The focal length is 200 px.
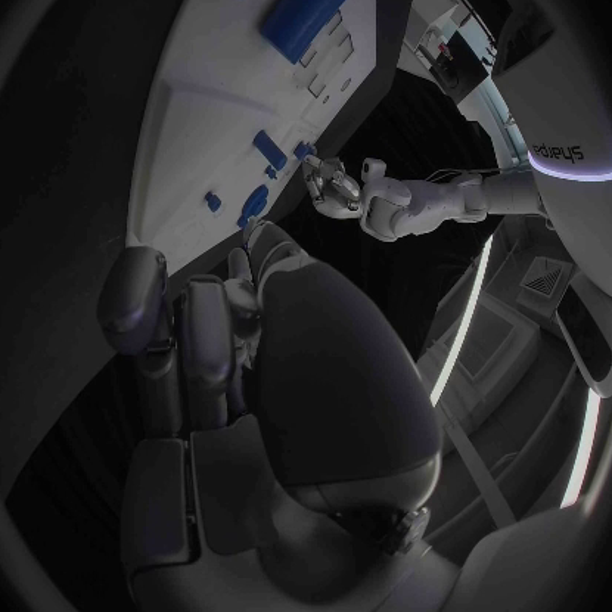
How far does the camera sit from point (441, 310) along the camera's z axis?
7.190 ft

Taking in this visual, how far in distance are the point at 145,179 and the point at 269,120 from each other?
0.13 metres

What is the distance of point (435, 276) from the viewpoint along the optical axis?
3.660ft

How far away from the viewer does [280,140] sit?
244 millimetres

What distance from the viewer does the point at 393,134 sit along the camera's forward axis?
3.156 ft

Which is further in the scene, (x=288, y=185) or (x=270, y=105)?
(x=288, y=185)

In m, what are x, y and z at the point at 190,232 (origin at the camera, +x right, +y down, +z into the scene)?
(-0.149, -0.076, 0.223)

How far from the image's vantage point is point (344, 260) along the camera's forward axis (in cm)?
103.9

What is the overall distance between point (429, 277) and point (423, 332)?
0.28m

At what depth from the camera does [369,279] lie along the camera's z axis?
106.7 centimetres

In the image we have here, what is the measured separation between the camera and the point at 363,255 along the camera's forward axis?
1041 mm

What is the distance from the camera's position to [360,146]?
96.3 cm

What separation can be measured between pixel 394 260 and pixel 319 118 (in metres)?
0.93

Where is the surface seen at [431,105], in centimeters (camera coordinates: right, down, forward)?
(88.4, -106.6, 92.3)

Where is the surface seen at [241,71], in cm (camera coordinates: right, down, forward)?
(-4.6, -14.0, 10.1)

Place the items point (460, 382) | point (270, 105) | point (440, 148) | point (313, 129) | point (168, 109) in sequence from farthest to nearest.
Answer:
point (460, 382), point (440, 148), point (313, 129), point (270, 105), point (168, 109)

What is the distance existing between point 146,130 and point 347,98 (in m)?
0.37

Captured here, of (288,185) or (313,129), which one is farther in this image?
(288,185)

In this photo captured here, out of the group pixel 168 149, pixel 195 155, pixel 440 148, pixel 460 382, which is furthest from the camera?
pixel 460 382

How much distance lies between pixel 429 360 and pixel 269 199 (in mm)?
2335

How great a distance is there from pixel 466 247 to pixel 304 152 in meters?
1.36

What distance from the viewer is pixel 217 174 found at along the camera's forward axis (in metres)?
0.17
